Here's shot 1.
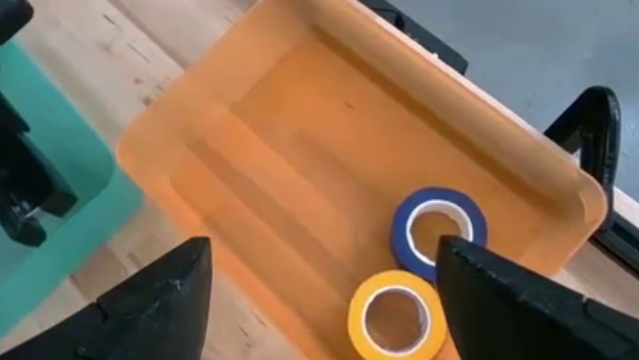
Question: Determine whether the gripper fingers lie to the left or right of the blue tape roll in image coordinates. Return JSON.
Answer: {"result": "left"}

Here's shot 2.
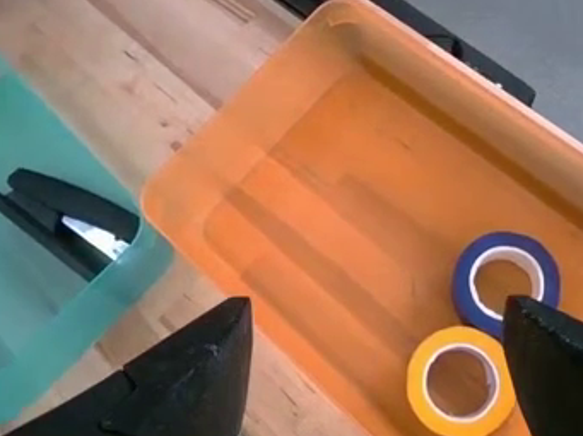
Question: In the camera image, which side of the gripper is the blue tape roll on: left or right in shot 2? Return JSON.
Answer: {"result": "right"}

